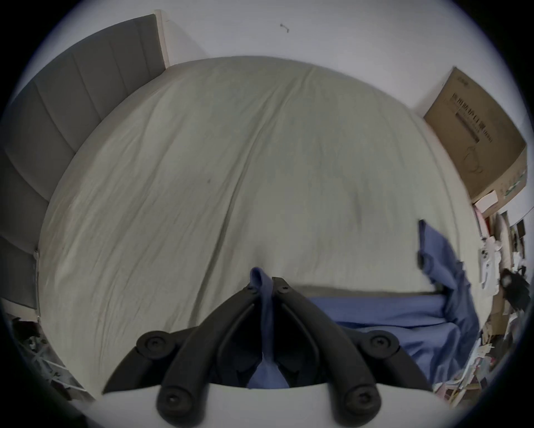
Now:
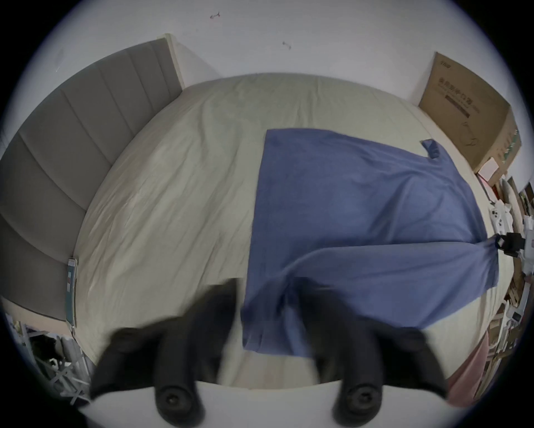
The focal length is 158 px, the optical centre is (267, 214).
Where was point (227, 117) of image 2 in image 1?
[181, 104]
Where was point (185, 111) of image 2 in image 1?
[150, 95]
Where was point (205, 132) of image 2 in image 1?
[150, 123]
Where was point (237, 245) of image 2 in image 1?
[135, 282]
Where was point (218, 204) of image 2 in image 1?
[127, 226]
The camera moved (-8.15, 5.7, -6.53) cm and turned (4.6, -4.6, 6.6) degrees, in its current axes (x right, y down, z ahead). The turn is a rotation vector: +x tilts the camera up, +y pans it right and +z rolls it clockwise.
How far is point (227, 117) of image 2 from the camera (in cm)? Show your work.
Same point in image 1: (181, 104)
Lens distortion: too large to triangulate
Depth by eye ≈ 34.1 cm
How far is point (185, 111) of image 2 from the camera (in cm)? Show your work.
Same point in image 1: (150, 95)
Lens distortion: too large to triangulate
Depth by eye ≈ 40.1 cm
